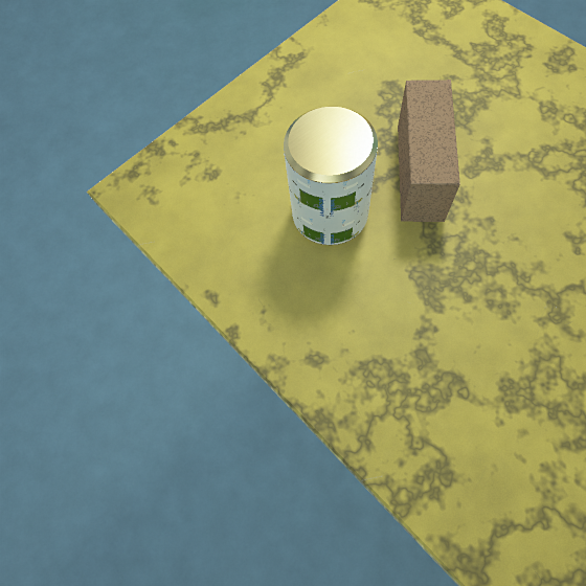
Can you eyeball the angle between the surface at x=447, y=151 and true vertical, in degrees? 90
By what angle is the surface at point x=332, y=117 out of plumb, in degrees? 90
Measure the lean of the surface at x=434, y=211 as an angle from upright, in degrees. 0
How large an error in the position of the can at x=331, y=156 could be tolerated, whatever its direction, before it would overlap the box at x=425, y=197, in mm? 31
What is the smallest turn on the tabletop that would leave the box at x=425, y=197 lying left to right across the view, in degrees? 87
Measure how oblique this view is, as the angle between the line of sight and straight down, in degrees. 22
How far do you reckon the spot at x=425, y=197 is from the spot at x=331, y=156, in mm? 107
